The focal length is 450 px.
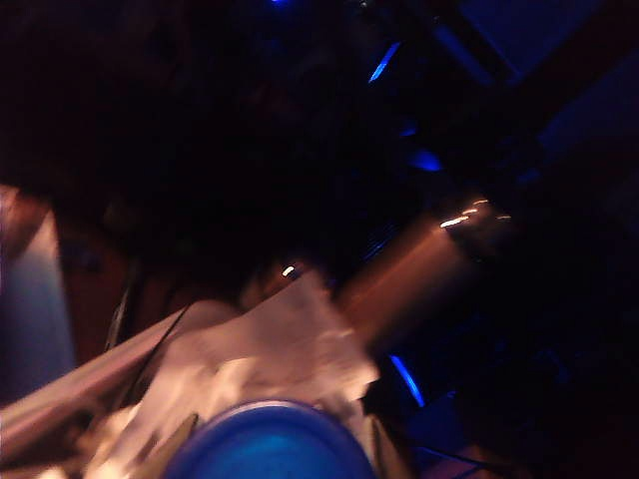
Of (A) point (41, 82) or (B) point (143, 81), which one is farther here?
(B) point (143, 81)

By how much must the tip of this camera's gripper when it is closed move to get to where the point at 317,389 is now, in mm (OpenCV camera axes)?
(3, 41, 144)

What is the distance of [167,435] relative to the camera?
20.1 centimetres

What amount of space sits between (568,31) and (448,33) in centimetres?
57.1

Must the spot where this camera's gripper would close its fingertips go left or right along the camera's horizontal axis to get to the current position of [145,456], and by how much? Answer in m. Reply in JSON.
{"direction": "left", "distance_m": 0.066}

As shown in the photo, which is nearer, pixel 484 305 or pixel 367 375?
pixel 367 375

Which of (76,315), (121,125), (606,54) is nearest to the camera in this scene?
(76,315)

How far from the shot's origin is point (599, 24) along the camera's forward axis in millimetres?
2169

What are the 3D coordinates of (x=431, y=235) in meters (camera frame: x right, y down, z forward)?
(0.082, -0.005, 0.360)

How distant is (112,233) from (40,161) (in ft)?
0.248

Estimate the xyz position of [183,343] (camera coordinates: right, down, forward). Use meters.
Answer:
(-0.076, 0.054, 0.238)

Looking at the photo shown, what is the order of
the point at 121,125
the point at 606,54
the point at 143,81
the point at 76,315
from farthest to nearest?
the point at 606,54
the point at 143,81
the point at 121,125
the point at 76,315

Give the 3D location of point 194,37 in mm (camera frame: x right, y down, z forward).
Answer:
(-176, -267, 598)

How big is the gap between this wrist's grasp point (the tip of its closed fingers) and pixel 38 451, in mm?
130

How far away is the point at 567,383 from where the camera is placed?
174.2 centimetres

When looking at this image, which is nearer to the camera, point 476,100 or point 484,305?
point 484,305

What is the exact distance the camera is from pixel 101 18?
524 mm

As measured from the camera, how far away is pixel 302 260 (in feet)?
1.314

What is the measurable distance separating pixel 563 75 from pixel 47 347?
100.99 inches

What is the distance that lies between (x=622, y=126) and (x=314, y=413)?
259.5 cm

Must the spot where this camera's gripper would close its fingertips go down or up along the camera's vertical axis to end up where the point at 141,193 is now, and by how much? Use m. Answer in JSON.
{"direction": "up", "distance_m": 0.081}

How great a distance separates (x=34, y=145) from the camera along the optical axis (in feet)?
1.165

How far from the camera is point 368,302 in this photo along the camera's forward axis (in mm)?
392

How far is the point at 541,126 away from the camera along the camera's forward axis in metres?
2.325

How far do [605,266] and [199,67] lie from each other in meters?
1.680

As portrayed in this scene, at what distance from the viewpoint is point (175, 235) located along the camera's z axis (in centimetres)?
40.7

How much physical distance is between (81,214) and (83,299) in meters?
0.079
